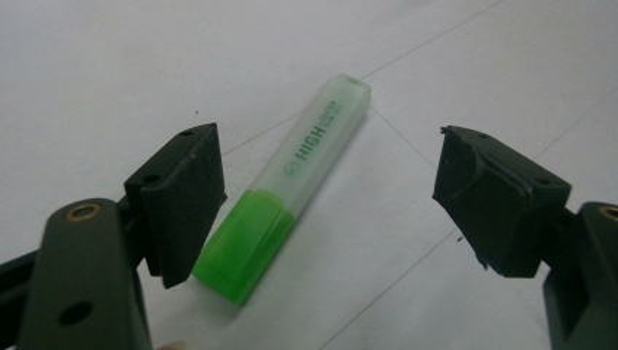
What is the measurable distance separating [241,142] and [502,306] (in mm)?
135

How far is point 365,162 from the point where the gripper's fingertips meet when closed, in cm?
5.3

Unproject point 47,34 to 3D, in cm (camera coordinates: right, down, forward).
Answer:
(-15.6, -8.4, 18.7)

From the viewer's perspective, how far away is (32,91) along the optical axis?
16.6 centimetres

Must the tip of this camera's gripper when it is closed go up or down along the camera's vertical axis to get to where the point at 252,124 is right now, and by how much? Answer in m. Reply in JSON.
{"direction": "up", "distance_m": 0.021}

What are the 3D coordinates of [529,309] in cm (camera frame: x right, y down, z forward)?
(8.9, 5.4, 12.6)

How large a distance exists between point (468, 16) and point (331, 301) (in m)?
0.20

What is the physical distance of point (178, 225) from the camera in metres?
0.08

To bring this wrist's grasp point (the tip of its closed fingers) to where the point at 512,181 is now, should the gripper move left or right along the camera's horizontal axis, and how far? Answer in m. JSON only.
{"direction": "right", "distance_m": 0.044}

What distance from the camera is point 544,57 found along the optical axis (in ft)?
0.64

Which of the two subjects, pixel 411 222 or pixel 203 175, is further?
pixel 411 222

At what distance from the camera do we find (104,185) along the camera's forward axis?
143 mm

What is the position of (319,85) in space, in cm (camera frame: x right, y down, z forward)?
(0.6, -5.1, 17.9)

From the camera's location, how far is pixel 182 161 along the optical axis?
0.08 m

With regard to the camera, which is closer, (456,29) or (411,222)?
(411,222)

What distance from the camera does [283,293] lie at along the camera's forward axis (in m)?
0.12

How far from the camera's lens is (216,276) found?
11.7 centimetres

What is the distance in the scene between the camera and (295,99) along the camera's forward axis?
172 mm

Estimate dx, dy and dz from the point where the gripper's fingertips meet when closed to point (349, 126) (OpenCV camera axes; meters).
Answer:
(0.015, -0.019, 0.045)

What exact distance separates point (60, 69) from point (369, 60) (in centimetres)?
17.5

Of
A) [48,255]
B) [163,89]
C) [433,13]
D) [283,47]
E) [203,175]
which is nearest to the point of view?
[48,255]

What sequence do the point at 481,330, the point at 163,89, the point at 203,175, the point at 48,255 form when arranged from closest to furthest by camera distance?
the point at 48,255
the point at 203,175
the point at 481,330
the point at 163,89

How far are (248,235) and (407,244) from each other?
0.07 m

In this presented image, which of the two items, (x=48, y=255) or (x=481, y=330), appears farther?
(x=481, y=330)

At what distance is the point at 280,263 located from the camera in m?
0.13

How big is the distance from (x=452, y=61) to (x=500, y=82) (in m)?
0.03

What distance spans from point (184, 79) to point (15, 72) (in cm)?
9.1
